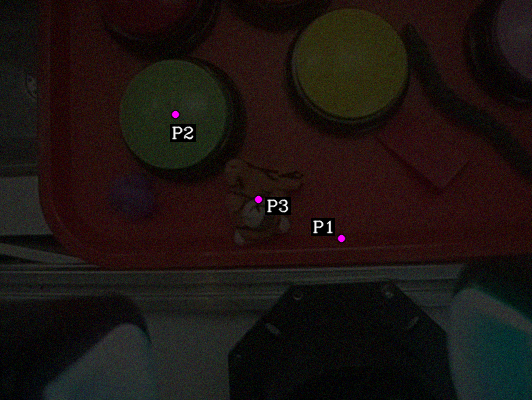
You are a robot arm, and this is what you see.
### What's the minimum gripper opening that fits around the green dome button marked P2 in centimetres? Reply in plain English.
The width across the green dome button marked P2 works out to 7.6 centimeters.

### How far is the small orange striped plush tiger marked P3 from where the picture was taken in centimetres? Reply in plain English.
The distance from the camera to the small orange striped plush tiger marked P3 is 25.7 centimeters.

